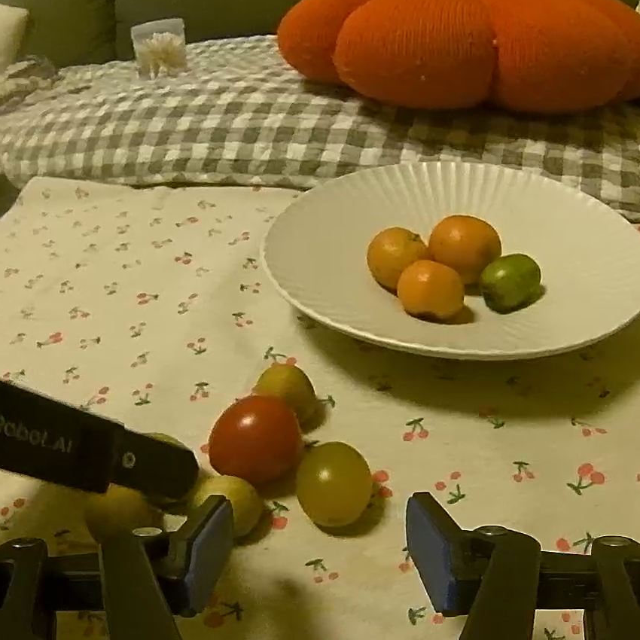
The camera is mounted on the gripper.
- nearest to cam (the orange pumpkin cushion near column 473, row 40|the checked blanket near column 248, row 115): orange pumpkin cushion
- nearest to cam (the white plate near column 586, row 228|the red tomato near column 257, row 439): red tomato
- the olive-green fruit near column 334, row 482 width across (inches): 1.2
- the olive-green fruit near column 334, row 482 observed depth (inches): 7.9
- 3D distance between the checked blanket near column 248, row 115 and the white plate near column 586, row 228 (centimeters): 30.8
